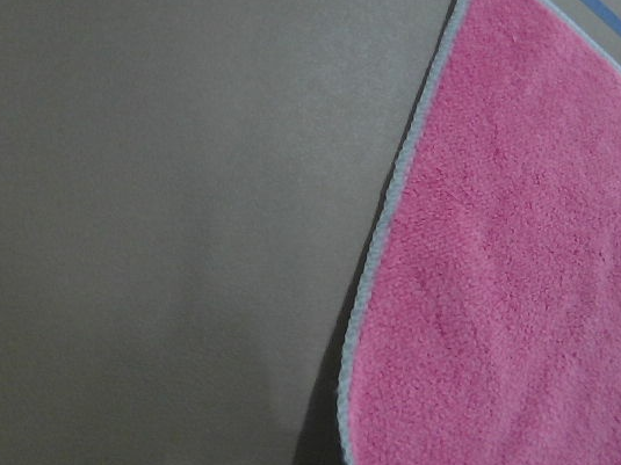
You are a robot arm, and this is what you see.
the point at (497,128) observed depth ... 0.222m
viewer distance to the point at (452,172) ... 0.208m
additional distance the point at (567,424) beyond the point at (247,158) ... 0.044m
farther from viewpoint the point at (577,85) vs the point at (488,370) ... The point at (577,85)
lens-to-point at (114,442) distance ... 0.144m
